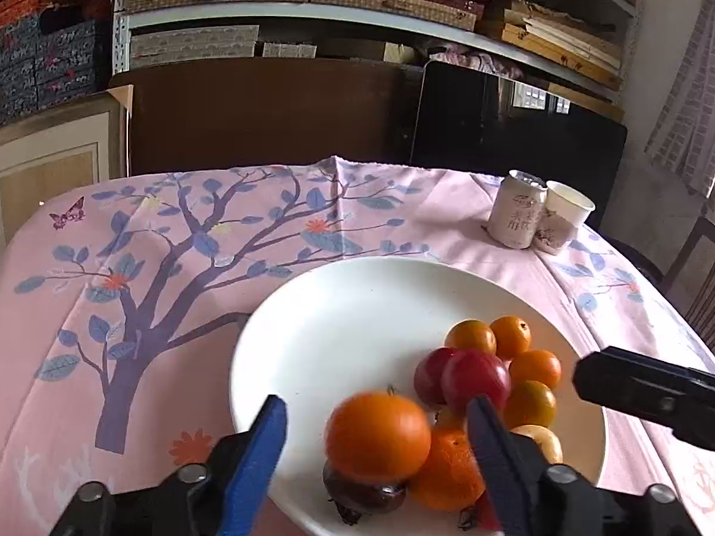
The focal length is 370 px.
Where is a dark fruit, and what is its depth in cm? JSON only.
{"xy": [429, 372], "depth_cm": 22.8}
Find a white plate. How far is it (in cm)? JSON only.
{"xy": [350, 326], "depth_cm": 28.2}
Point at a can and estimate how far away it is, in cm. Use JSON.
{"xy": [518, 203], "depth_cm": 41.3}
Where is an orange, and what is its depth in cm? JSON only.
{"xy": [376, 434], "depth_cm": 14.9}
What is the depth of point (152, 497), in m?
0.066
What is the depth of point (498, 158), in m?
1.121
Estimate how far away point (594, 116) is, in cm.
109.5
